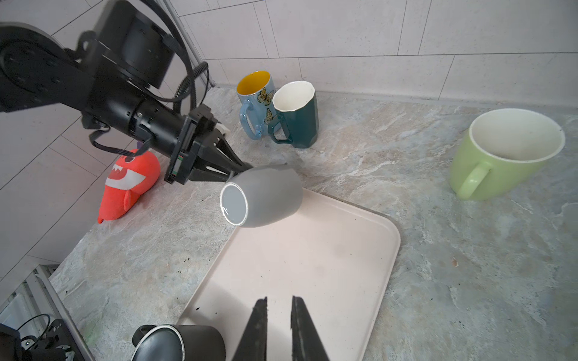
If you crop this photo a little at a time from the top edge, which of the handle at column 482, row 168 or the blue butterfly mug at column 256, row 97 gets cut off first? -> the blue butterfly mug
Considering only the blue butterfly mug at column 256, row 97 and the pale grey mug at column 262, row 194, is the pale grey mug at column 262, row 194 in the background or the foreground? -> the foreground
Should I tell a person facing the camera to turn to their right from the handle at column 482, row 168 to find the pale grey mug at column 262, row 194? -> yes
If this photo were placed immediately to the right of another photo, would the handle at column 482, row 168 be closer to the join than to this photo's outer edge? -> no
Would a depth camera at this viewpoint give the blue butterfly mug at column 256, row 97 a greater depth reading than the pale grey mug at column 262, row 194? -> yes
